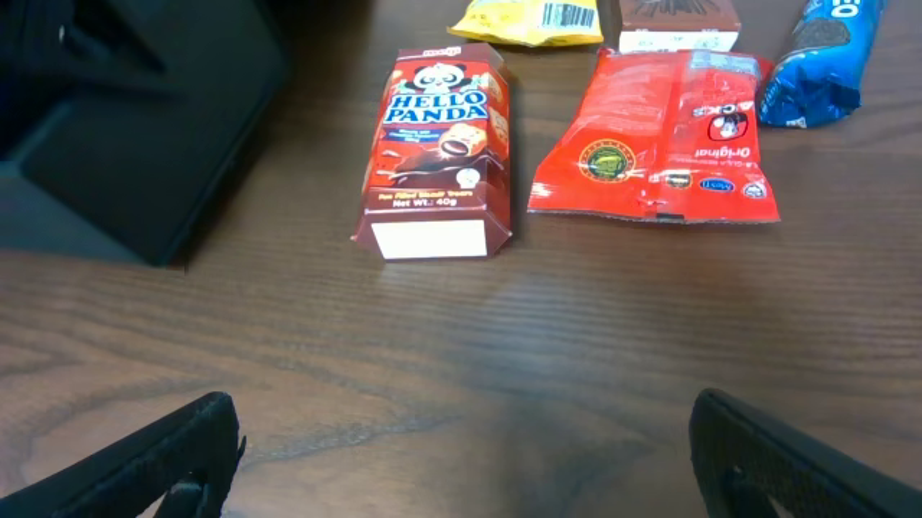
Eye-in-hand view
Do you know how wide the Hello Panda box at pixel (434, 216) is? Measure in inches.
Answer:
2.8
The blue Oreo pack at pixel (811, 95) and the Hello Panda box at pixel (434, 216): which is further from the camera?
Answer:
blue Oreo pack
